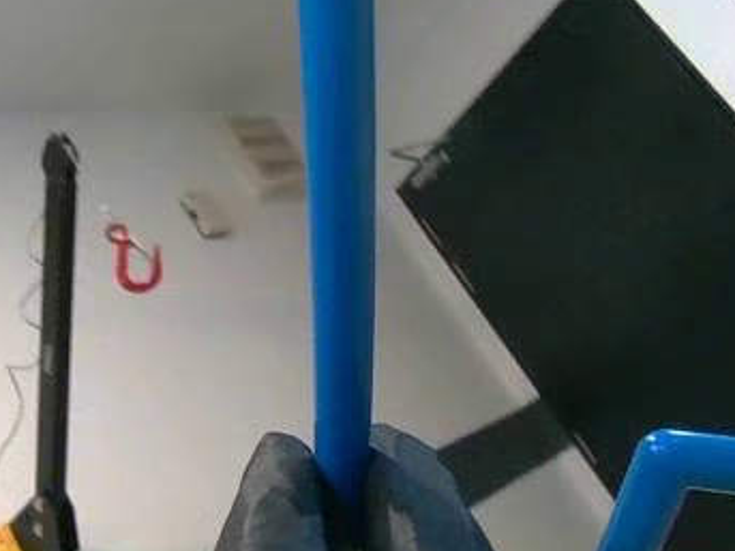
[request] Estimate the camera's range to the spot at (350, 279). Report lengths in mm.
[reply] 85 mm
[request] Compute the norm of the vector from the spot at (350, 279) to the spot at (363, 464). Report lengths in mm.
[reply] 20 mm
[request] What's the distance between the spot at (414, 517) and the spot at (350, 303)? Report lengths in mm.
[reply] 22 mm
